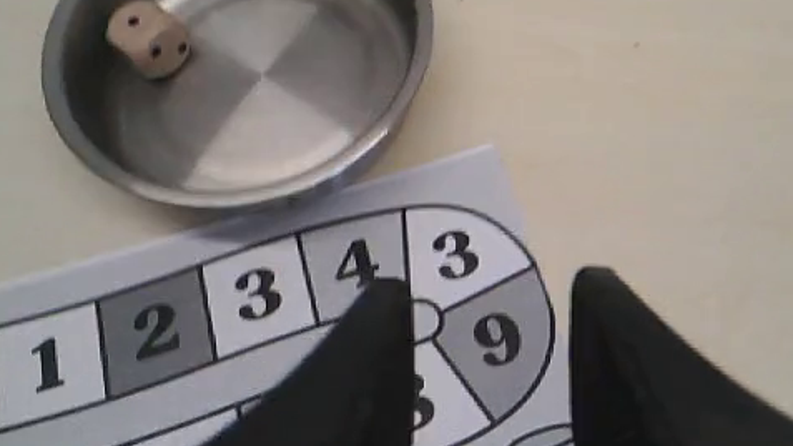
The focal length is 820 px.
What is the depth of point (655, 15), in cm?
43.3
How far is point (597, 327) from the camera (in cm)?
9.7
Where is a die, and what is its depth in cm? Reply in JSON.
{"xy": [145, 32], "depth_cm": 40.0}
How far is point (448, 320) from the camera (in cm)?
36.0
